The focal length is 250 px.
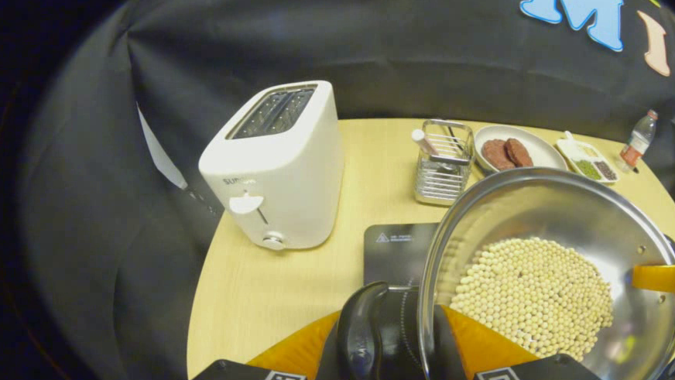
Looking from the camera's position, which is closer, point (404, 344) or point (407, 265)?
point (404, 344)

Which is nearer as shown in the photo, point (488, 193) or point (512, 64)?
point (488, 193)

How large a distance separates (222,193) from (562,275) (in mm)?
360

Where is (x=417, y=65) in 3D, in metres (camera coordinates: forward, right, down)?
(0.442, 0.154, -0.303)

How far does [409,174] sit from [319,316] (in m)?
0.30

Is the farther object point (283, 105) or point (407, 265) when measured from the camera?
point (283, 105)

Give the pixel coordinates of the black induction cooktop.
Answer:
(395, 246)

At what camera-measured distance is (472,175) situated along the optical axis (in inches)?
15.95

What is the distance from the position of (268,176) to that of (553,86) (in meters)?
0.66

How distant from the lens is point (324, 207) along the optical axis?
0.31 m

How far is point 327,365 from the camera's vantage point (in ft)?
0.26

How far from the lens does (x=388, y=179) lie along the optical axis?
418 mm

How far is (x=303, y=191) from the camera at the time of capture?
10.13 inches

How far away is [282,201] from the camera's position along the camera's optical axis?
0.25 meters

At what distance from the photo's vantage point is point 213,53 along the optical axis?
43.0 centimetres

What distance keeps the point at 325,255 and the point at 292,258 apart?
0.05 m

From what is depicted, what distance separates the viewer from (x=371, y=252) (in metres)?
0.27

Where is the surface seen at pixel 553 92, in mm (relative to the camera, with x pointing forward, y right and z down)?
(393, 514, -298)
